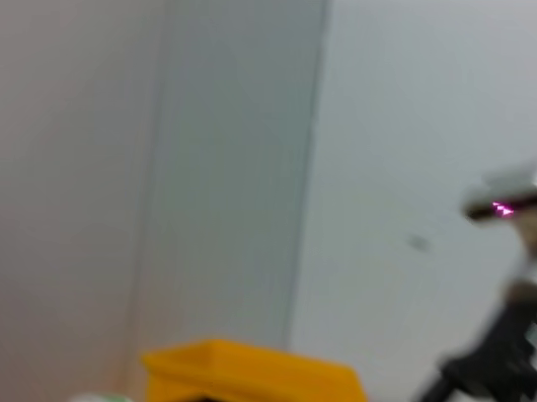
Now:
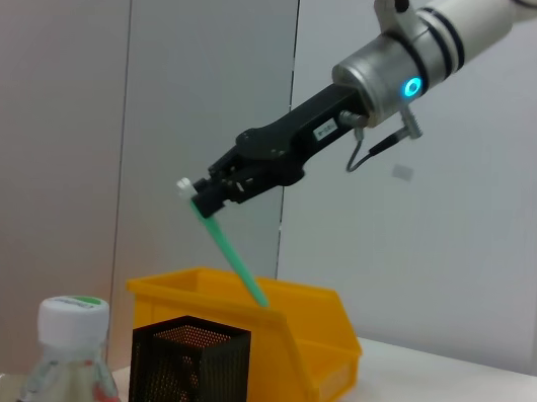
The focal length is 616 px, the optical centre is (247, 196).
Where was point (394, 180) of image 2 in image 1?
[408, 249]
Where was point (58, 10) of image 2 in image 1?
[86, 90]
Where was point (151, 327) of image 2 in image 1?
out of view
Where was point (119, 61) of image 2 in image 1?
[141, 135]
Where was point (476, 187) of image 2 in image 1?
[491, 259]
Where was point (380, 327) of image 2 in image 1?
[394, 400]
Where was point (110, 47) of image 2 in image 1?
[134, 122]
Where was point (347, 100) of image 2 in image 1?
moved
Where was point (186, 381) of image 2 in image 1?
out of view
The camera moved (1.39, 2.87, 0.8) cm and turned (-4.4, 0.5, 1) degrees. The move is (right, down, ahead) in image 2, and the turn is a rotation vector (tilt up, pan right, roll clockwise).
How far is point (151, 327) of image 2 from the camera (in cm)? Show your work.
Same point in image 1: out of view, so can't triangulate
Depth by eye ≈ 51.8 cm
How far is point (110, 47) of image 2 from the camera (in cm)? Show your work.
Same point in image 1: (134, 122)
Lens distortion: small
Corrected for the turn = (134, 122) rotated by (4.4, -0.5, -1) degrees = (125, 75)
Shift in y = 75 - 47 = 28 px
Pixels from centre = 75 - 196 = -121 px
Depth = (focal length * move down - pixels from centre * move ahead) / shift = (616 * 2.87 - (-121) * 0.8) / 28 = (1767.92 - (-96.8)) / 28 = 1864.72 / 28 = 66.6 cm
